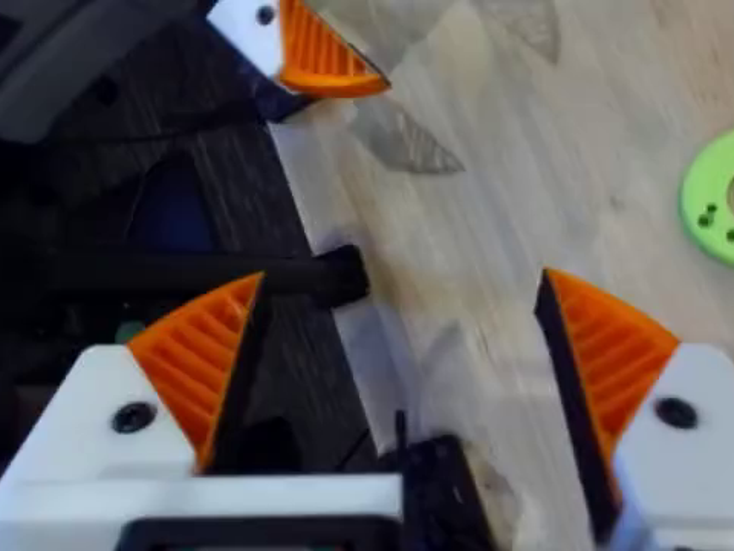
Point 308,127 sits 49 cm from the camera.
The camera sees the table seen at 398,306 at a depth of 45 cm.
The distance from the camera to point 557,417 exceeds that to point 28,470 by 29 cm.
